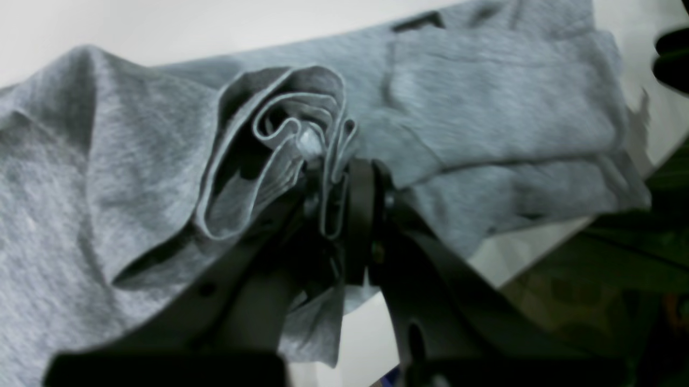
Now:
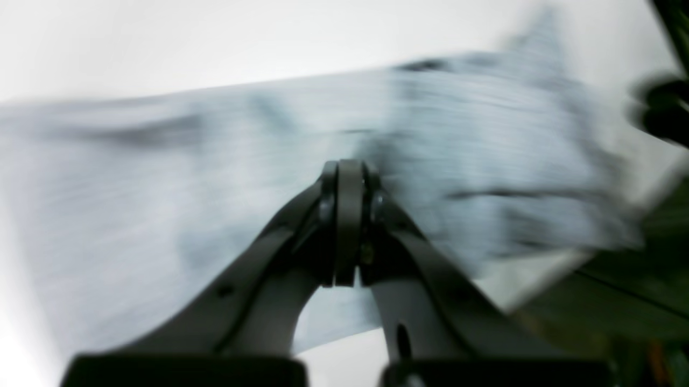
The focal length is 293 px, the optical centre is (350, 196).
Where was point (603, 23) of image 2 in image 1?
out of view
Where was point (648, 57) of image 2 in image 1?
out of view
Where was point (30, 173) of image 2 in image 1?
out of view
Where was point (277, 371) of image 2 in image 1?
on the gripper
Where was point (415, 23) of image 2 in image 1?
out of view
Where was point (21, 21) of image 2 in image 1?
out of view
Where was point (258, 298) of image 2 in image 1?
on the gripper
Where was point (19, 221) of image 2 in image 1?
out of view
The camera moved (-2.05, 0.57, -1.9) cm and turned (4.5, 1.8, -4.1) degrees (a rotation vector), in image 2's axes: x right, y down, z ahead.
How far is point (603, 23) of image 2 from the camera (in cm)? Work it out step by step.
Same point in image 1: out of view, so can't triangulate
Depth ≈ 27.7 cm
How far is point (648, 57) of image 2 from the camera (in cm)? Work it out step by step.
Same point in image 1: out of view, so can't triangulate
Depth ≈ 29.0 cm
